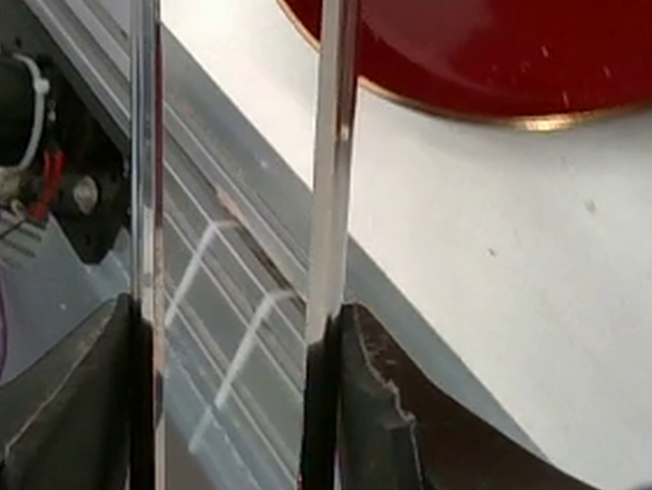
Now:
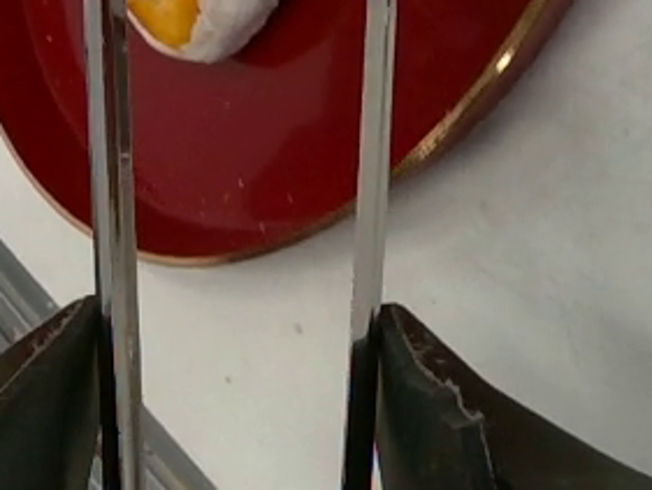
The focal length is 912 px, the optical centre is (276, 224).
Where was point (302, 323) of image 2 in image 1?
[597, 203]
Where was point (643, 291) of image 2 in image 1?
out of view
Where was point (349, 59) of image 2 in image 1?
out of view
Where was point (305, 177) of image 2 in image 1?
[632, 51]
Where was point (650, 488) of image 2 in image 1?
on the gripper
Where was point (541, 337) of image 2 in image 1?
out of view
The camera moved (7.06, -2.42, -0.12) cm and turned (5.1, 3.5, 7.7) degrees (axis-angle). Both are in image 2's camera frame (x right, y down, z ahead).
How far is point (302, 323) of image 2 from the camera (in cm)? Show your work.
Match in image 1: (597, 203)
Lens distortion: small
With the camera's turn undone = (597, 203) rotated by (-5.1, -3.5, -7.7) degrees = (536, 245)
Disparity in x = 536 - 302 = 234 px
Pixels from centre = 536 - 276 = 260 px
Depth = (focal length * move right - pixels from centre * move ahead) / disparity = (912 * 7.06 - 260 * (-0.12)) / 234 = (6438.72 - (-31.2)) / 234 = 6469.92 / 234 = 27.6 cm
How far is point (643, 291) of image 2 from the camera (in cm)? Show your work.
Match in image 1: out of view, so can't triangulate
Estimated depth ~ 20.0 cm
